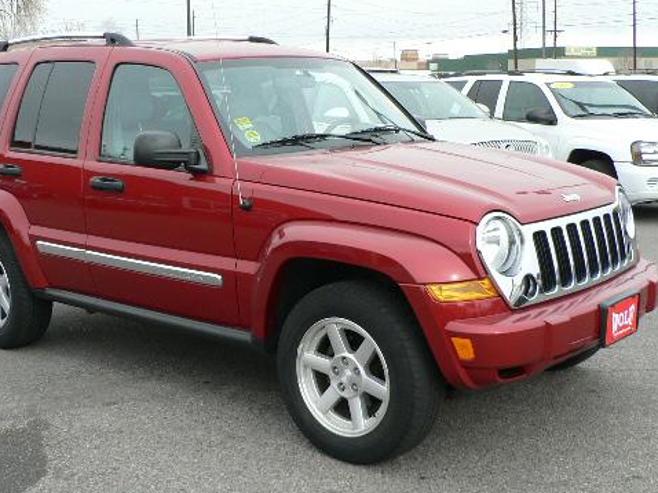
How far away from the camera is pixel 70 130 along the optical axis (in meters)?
5.30

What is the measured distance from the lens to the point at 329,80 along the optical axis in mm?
5378

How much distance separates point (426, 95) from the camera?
1169 centimetres

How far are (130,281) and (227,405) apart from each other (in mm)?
813

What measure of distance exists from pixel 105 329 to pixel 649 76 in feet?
33.3

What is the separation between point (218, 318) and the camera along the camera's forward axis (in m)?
4.64

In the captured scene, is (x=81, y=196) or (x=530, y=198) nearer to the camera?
(x=530, y=198)

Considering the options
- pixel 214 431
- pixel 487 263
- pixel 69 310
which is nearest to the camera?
pixel 487 263

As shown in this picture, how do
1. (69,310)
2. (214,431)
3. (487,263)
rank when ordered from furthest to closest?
1. (69,310)
2. (214,431)
3. (487,263)

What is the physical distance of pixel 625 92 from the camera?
12854mm

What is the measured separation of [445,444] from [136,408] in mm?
1581

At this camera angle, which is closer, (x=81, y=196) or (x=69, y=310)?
(x=81, y=196)

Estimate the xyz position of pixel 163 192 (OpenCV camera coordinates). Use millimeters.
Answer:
(-811, -266, 4717)

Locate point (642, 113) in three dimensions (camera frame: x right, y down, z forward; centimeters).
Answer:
(391, -166, 1226)

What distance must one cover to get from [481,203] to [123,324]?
3481mm

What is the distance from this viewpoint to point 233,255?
4.48m

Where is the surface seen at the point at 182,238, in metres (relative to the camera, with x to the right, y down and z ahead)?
(-0.71, -0.04, 4.67)

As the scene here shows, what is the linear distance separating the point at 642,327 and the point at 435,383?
2894 mm

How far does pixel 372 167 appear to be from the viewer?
14.3 feet

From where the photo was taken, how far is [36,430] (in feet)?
15.1

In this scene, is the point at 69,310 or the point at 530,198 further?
the point at 69,310

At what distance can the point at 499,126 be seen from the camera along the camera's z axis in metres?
11.1

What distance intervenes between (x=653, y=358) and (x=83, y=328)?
143 inches
